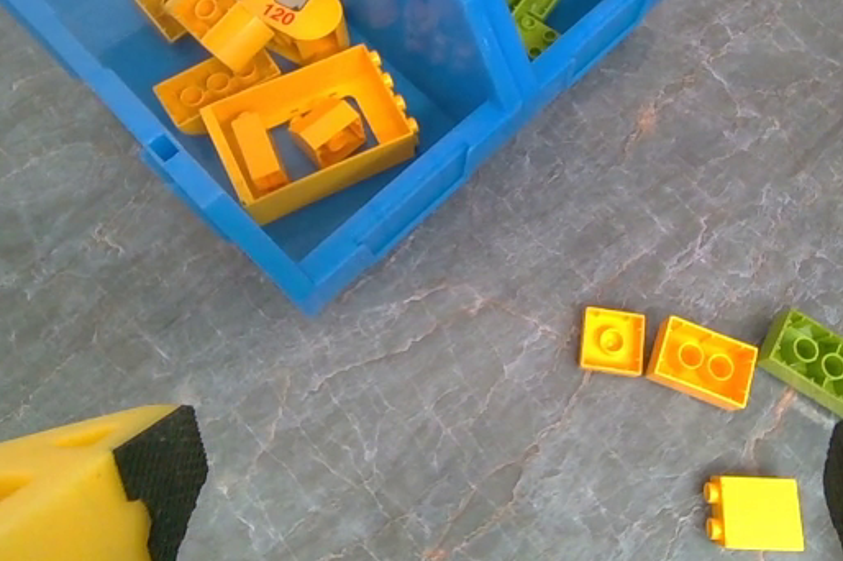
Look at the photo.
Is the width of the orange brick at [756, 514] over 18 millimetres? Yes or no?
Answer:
yes
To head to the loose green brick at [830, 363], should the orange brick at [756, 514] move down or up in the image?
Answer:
up
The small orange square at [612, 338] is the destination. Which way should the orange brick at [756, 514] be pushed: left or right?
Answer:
left
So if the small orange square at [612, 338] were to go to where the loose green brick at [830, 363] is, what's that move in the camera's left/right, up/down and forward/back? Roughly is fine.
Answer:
right: 116 millimetres / down: 13 millimetres / back: 2 millimetres
